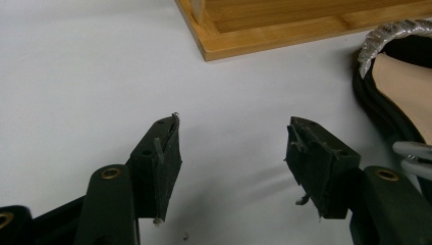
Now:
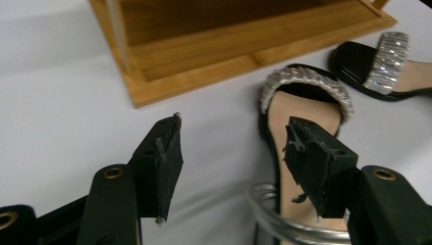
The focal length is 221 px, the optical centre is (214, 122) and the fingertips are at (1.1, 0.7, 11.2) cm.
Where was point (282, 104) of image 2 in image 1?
[390, 67]
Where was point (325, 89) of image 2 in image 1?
out of view
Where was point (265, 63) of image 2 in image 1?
[356, 27]
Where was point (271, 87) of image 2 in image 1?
[379, 41]
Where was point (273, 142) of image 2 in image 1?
[385, 109]
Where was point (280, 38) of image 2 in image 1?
[371, 3]
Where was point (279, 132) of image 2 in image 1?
[396, 98]
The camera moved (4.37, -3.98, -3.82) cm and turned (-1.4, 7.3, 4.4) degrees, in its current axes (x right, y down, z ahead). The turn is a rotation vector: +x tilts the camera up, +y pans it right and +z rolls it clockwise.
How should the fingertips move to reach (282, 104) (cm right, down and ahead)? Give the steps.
In image 1: (390, 67)
Lens distortion: small
Without the rotation = (390, 67) rotated by (1.4, -7.3, -4.4) degrees = (345, 55)
Parallax in x = 345 - 282 = 63 px
Pixels from centre = 345 - 214 = 131 px
Depth = (focal length * move right - pixels from centre * move ahead) / parallax = (221 * 4.37 - 131 * (-3.82)) / 63 = (965.77 - (-500.42)) / 63 = 1466.19 / 63 = 23.3 cm
Right of the camera = (x - centre x) * depth / focal length = (282 - 214) * 23.3 / 221 = 7.2 cm
Down from the camera = (y - centre y) * depth / focal length = (104 - 122) * 23.3 / 221 = -1.9 cm
Offset = (right, down, depth) - fingertips = (7.2, -1.9, 23.3) - (1.1, 0.7, 11.2) = (6.1, -2.6, 12.1) cm
Would the fingertips close on that exact spot? no
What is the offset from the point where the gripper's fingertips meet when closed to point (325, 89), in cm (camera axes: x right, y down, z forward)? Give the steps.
In image 1: out of view, so can't triangulate
Depth by eye ~ 22.7 cm
Right of the camera = (x - centre x) * depth / focal length = (325 - 214) * 22.7 / 221 = 11.4 cm
Down from the camera = (y - centre y) * depth / focal length = (89 - 122) * 22.7 / 221 = -3.4 cm
Offset = (right, down, depth) - fingertips = (11.4, -3.4, 22.7) - (1.1, 0.7, 11.2) = (10.3, -4.1, 11.5) cm
Would the fingertips close on that exact spot? no
